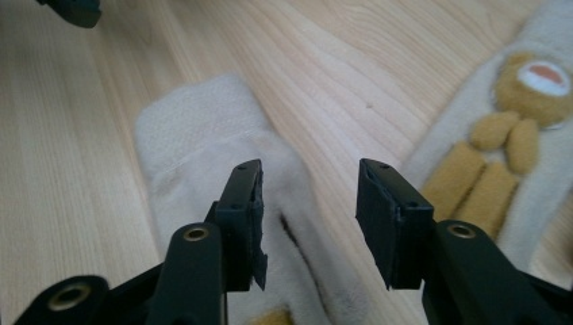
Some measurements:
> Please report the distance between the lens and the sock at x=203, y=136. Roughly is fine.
6 in
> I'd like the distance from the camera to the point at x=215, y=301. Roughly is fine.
2 in
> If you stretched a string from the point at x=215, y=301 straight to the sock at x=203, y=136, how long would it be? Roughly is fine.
5 in
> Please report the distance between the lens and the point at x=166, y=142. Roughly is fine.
6 in
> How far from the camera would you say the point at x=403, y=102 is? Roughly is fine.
7 in
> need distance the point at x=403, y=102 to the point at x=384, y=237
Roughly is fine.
5 in
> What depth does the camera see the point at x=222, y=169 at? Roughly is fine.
6 in
